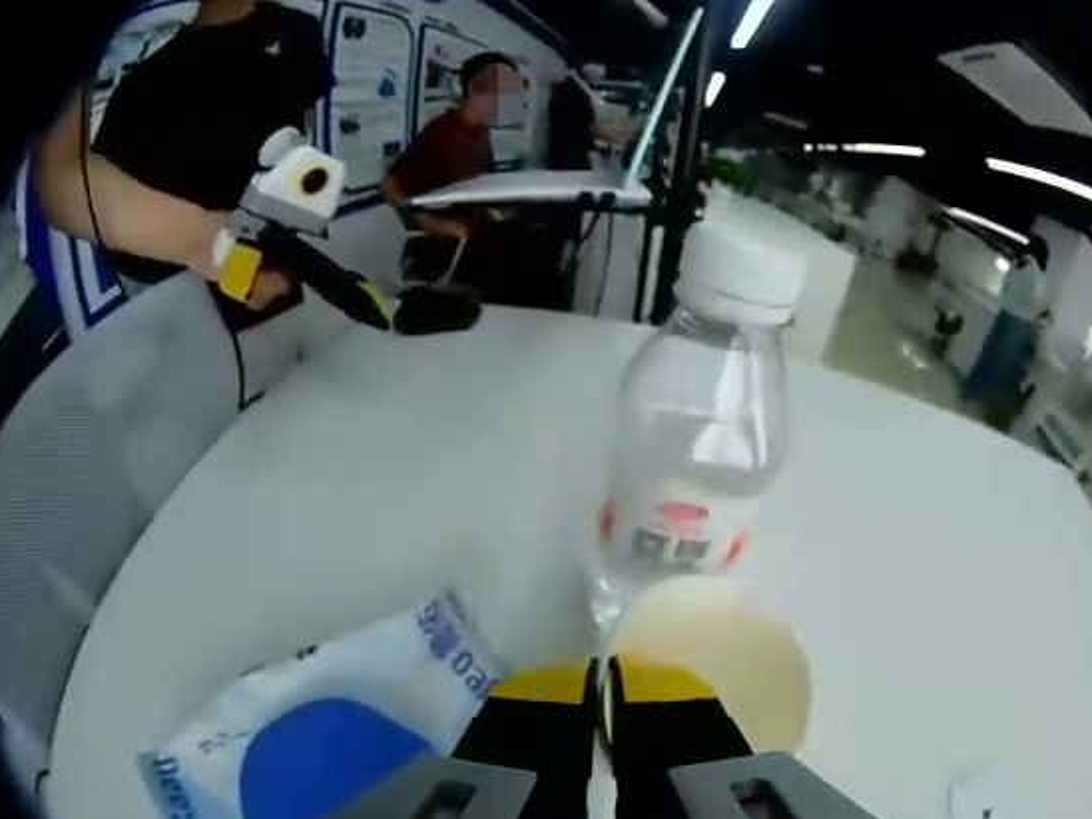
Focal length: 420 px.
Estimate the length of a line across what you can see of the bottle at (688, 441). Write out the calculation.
Actual span ≈ 5.0 cm
Edge pixels: (616, 431), (782, 456)
Span in pixels = sqrt((782 - 616)^2 + (456 - 431)^2) = 168 px
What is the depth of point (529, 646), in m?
0.19
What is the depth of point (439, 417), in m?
0.31
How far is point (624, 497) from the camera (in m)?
0.13
